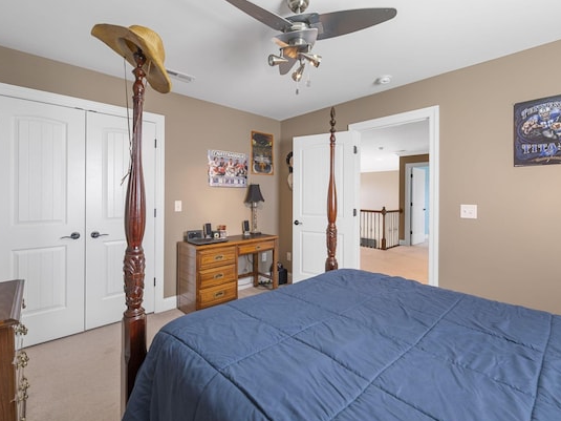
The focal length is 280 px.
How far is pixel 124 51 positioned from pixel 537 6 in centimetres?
241

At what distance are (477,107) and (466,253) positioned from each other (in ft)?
4.29

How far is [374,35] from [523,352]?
81.5 inches

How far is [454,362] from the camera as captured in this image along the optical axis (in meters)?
0.87

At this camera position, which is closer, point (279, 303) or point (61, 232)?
point (279, 303)

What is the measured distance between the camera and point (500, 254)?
2.33 m

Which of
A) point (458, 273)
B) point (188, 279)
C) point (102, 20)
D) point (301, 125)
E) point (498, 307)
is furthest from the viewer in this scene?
point (301, 125)

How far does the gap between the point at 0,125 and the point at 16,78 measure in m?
0.41

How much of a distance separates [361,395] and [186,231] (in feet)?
9.64

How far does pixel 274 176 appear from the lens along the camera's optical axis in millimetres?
4235

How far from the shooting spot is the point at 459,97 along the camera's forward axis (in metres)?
2.51

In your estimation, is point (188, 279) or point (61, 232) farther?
point (188, 279)

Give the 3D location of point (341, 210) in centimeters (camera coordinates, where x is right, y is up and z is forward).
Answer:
(74, 0, 333)

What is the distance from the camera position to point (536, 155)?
2138mm

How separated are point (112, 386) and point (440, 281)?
2.82 m

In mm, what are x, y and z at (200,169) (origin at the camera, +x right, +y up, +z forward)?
(-966, 503, 3444)

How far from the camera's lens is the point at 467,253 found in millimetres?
2504

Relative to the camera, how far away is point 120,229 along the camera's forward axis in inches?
113

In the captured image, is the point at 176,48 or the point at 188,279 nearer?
the point at 176,48

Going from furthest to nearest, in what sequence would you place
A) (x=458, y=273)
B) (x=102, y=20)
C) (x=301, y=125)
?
(x=301, y=125)
(x=458, y=273)
(x=102, y=20)

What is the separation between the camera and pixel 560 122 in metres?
2.03

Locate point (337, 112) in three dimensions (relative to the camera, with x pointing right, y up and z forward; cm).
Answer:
(73, 125, 352)

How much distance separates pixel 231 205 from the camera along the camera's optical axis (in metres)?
3.74
